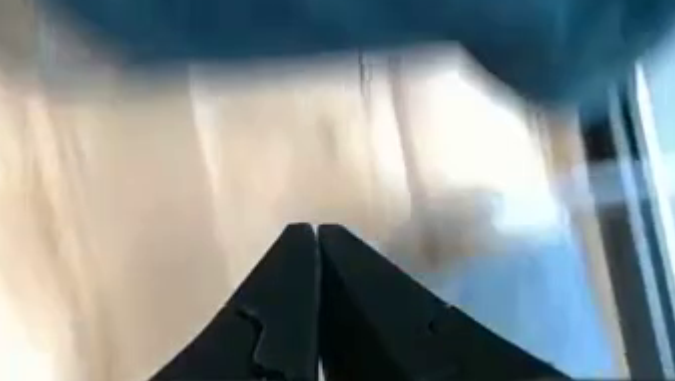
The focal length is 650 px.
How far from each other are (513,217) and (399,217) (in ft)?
0.190

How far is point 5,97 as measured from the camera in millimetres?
230

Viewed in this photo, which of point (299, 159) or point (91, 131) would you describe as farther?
point (299, 159)

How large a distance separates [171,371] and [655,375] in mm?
332

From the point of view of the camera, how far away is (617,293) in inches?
13.09

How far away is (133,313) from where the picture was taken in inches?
9.80

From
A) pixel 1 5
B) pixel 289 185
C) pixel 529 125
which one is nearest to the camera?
pixel 1 5

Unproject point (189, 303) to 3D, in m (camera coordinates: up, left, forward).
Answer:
(-0.045, 0.060, 0.257)

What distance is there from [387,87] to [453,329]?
0.740 ft

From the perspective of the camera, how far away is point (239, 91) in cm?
26.3

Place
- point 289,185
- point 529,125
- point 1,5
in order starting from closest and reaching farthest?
1. point 1,5
2. point 289,185
3. point 529,125

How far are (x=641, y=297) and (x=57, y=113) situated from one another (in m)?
0.284

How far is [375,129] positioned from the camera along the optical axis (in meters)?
0.286

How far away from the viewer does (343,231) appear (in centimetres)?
10.3

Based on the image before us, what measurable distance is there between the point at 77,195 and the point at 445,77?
16.8cm

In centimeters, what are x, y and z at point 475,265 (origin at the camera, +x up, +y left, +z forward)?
(-2.4, -4.5, 22.4)

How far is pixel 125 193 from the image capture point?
0.810 ft

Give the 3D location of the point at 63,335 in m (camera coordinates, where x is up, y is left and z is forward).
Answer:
(-0.055, 0.104, 0.240)

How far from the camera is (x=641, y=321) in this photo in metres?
0.336

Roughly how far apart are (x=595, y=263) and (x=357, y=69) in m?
0.151

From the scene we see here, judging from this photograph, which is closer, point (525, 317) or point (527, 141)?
point (525, 317)

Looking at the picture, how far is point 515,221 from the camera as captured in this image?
0.312 m

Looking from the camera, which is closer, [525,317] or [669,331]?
[525,317]
